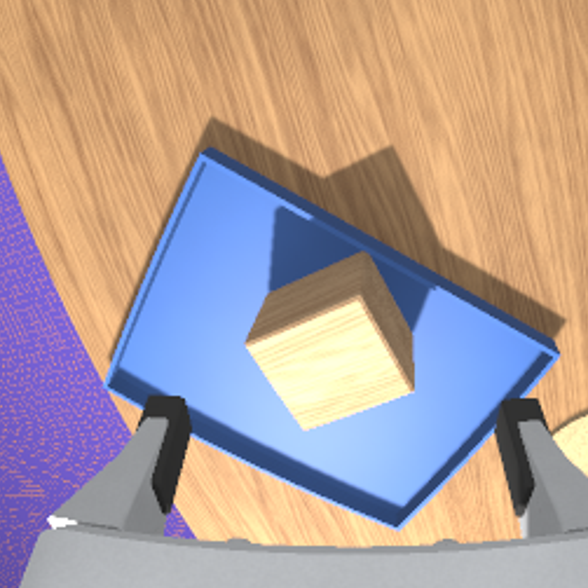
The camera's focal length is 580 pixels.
So is the block at 333,343 further from the camera than 10 cm, would you say? (Y/N)
Y
Identify whichever of the surface at 406,467 and the surface at 249,179 lies farther from the camera.
surface at 406,467
How far is the tray at 235,401 from where the picture was taken (cm)? Number only.
31.6
Report the depth value at the surface at 486,132. (Unit: cm) Number only.
23.2
